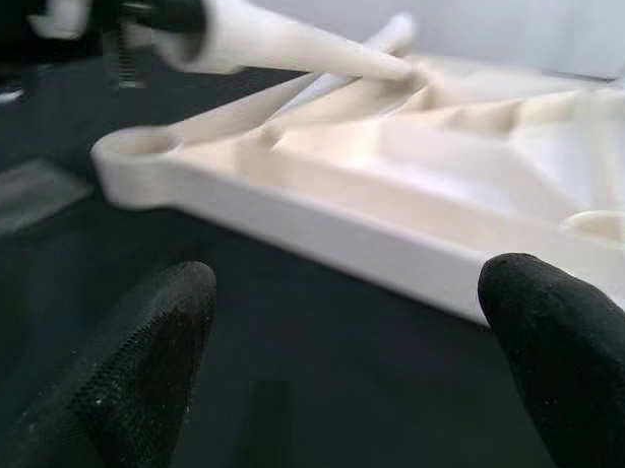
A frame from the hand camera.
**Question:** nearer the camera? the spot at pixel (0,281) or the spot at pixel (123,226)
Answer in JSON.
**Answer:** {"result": "spot at pixel (0,281)"}

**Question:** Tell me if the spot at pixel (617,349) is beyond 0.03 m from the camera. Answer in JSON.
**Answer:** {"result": true}

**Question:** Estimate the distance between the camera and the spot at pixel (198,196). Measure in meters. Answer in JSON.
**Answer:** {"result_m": 0.252}

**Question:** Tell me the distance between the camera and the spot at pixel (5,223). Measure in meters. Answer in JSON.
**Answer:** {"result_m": 0.255}

